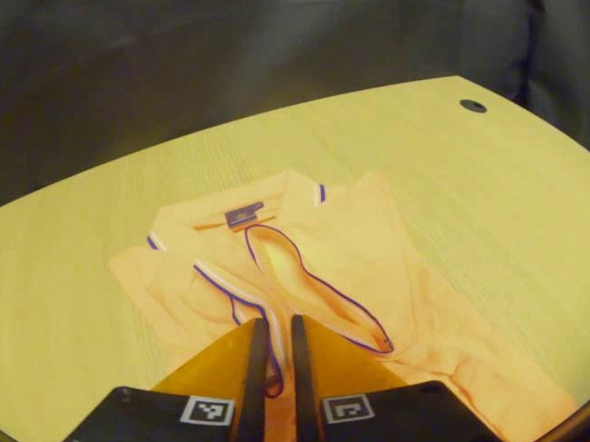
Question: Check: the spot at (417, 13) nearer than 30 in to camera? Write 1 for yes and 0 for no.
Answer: 1

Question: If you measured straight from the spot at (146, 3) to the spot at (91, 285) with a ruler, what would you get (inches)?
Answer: 17.0 in.

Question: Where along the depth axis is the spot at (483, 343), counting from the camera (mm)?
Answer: 160 mm.

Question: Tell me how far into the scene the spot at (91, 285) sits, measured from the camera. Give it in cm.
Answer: 24.4 cm.

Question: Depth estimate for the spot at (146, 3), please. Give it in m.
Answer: 0.252 m.

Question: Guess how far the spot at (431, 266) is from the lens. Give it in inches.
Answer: 9.1 in.

